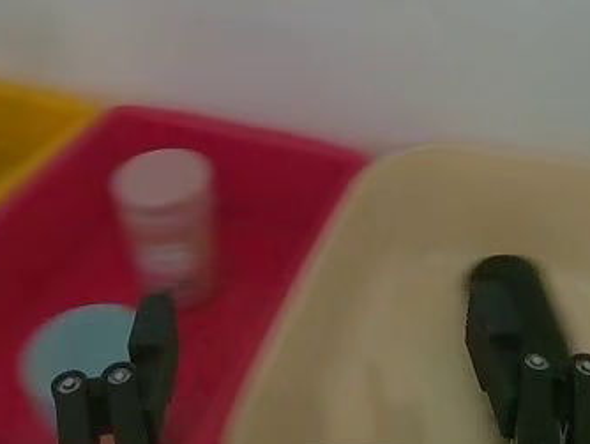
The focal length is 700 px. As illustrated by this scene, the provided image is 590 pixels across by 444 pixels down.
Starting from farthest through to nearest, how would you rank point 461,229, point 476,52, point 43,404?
point 461,229 > point 476,52 > point 43,404

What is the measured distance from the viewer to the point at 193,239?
375 millimetres

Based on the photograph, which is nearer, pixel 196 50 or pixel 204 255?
pixel 204 255

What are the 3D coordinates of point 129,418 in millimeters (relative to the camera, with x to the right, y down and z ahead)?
(-33, 39, 144)

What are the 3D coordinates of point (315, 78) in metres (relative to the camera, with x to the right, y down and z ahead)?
(0.013, -0.089, 0.427)

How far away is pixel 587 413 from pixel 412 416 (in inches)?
8.74

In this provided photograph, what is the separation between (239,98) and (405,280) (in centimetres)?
15.9

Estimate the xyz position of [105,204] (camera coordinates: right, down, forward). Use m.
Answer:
(-0.124, -0.012, 0.455)

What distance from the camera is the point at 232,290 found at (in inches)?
16.47

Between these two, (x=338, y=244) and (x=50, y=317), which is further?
(x=50, y=317)

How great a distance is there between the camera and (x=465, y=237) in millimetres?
422

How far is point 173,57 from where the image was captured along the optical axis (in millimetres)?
454

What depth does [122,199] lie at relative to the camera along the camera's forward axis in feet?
1.181

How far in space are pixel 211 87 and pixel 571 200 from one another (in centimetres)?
23.6

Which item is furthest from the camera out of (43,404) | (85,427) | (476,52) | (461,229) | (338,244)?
(461,229)

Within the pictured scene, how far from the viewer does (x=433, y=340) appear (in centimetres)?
39.1

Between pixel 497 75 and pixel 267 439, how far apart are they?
0.233 metres

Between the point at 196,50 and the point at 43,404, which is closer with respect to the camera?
the point at 43,404

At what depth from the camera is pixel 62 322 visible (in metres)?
0.292

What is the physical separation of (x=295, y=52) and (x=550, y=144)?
160mm

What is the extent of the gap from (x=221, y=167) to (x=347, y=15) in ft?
0.409

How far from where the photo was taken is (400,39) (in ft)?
1.283

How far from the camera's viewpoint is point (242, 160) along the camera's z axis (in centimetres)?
43.3
